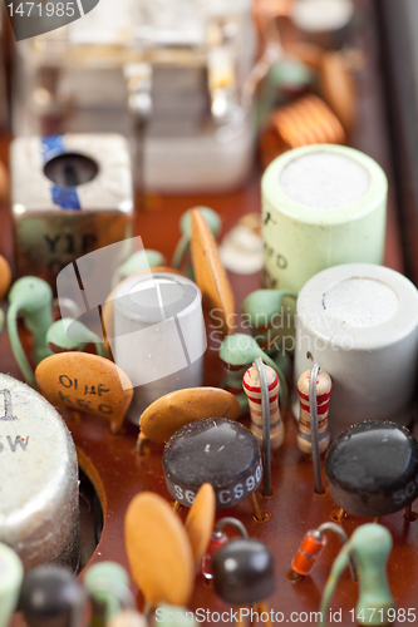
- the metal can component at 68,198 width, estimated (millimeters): 11
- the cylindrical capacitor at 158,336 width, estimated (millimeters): 7
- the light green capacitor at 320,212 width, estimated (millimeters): 11
